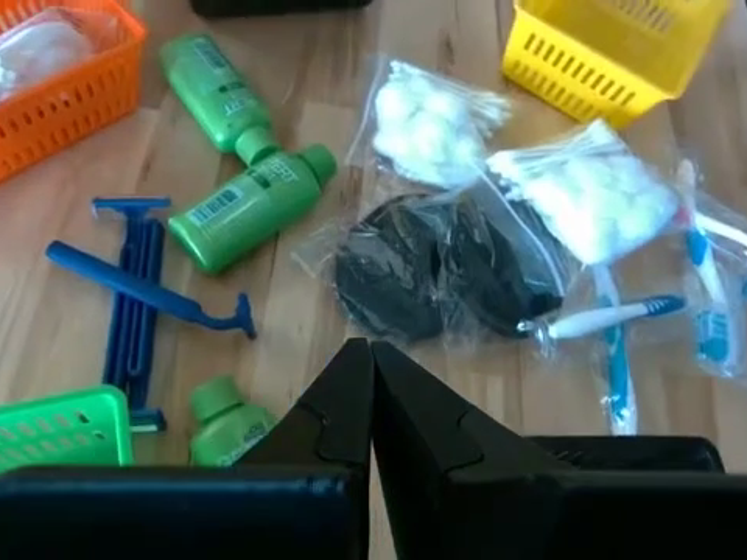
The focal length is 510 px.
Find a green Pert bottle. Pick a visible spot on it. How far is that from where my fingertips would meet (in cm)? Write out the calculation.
Where the fingertips would meet: at (369, 372), depth ~ 11.0 cm
Green Pert bottle: at (227, 108), depth ~ 29.6 cm
Forward = object depth - fingertip depth = 29.6 - 11.0 = 18.6 cm
Right of the fingertips ~ -6.6 cm
Down from the fingertips ~ -12.3 cm
Straight-line distance = sqrt(forward**2 + right**2 + down**2) = sqrt(18.6**2 + (-6.6)**2 + (-12.3)**2) = 23.3 cm
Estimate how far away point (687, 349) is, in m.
0.291
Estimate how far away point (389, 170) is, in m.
0.316
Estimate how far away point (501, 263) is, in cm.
27.8
